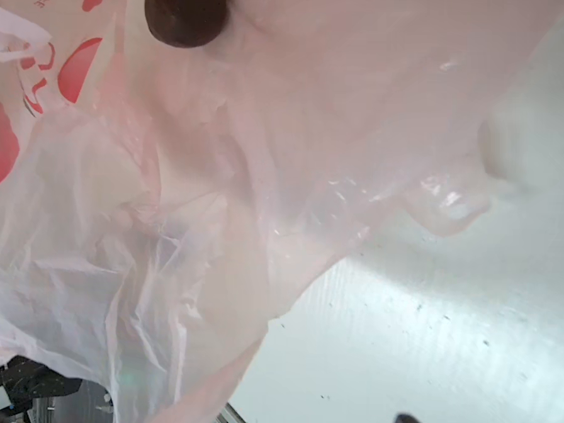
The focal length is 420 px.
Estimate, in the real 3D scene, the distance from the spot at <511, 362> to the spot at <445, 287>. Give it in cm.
Approx. 3.9 centimeters
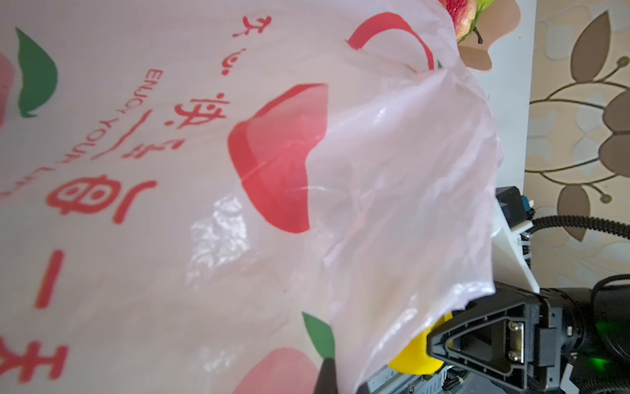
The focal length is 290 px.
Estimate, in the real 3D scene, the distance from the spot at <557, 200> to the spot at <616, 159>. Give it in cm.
Approx. 12.0 centimeters
